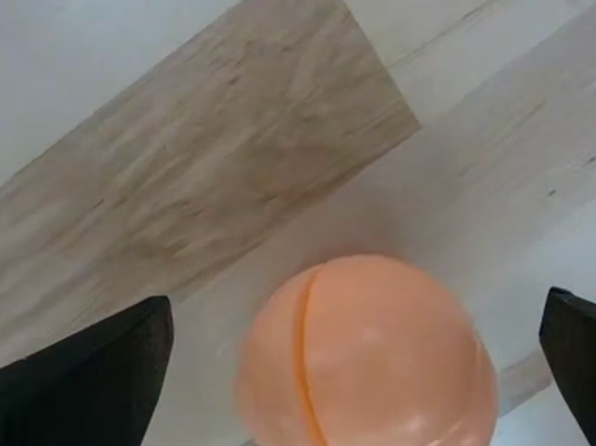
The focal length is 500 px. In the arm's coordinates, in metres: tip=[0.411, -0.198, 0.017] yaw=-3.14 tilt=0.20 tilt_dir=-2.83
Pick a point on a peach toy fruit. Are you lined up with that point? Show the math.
Peach toy fruit: at (366, 371)
Spot straight below the gripper: (353, 316)
Gap right in the image ≈ -0.003 m
Gap up in the image ≈ -0.001 m
Image right, in the arm's axes = (cos(yaw), sin(yaw)) = (cos(-3.14), sin(-3.14)) = (-1.000, -0.002)
Image up, in the arm's axes = (-sin(yaw), cos(yaw)) = (0.002, -1.000)
Move = gap right × image right + gap up × image up = -0.003 × (-1.000, -0.002) + (-0.001) × (0.002, -1.000) = (0.003, 0.001) m
Target = tip + move = (0.411, -0.198) + (0.003, 0.001) = (0.414, -0.197) m
Distance to move = √(0.003² + 0.001²) = 0.003 m
Lined up (within 0.02 m)? 0.003 < 0.02, so yes
